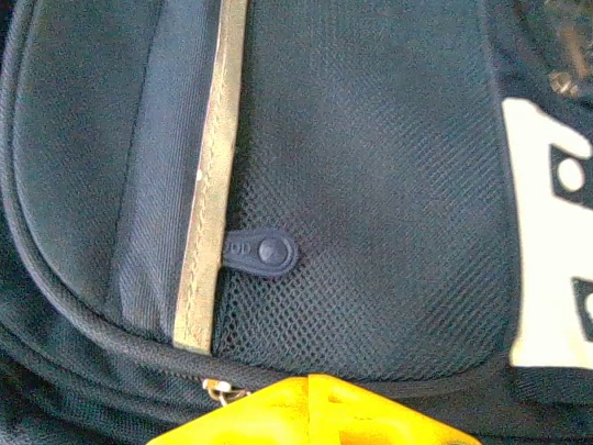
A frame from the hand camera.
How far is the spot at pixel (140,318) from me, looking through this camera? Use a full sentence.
Relative to the camera, the spot at pixel (140,318) sits at a depth of 10.2 cm.

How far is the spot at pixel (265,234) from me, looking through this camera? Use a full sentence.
Relative to the camera, the spot at pixel (265,234) sits at a depth of 11.8 cm.

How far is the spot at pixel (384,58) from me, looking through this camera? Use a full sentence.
Relative to the camera, the spot at pixel (384,58) sits at a depth of 16.1 cm.

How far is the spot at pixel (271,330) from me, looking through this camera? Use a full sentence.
Relative to the camera, the spot at pixel (271,330) sits at a depth of 11.1 cm.

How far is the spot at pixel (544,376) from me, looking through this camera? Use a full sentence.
Relative to the camera, the spot at pixel (544,376) sits at a depth of 14.1 cm.

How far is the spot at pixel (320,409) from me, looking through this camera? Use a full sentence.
Relative to the camera, the spot at pixel (320,409) sits at a depth of 7.3 cm.

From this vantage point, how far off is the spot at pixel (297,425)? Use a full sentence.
Relative to the camera, the spot at pixel (297,425) sits at a depth of 6.8 cm.

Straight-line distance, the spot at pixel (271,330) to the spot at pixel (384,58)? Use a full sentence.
The distance separating the spot at pixel (271,330) and the spot at pixel (384,58) is roughly 10.8 cm.

